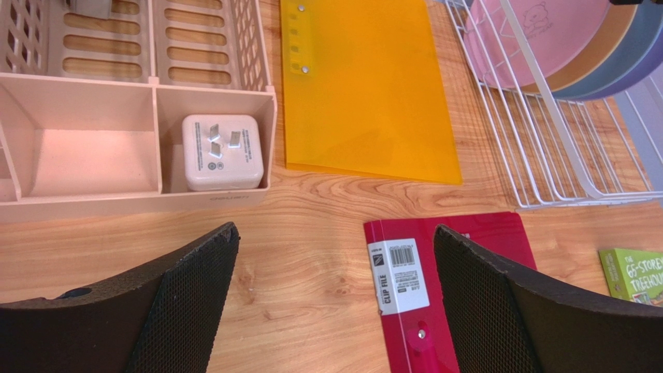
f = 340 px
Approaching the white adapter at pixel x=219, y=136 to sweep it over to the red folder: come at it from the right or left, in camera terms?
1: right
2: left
2
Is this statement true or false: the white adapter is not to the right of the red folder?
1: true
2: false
1
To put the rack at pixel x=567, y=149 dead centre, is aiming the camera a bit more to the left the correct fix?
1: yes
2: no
2
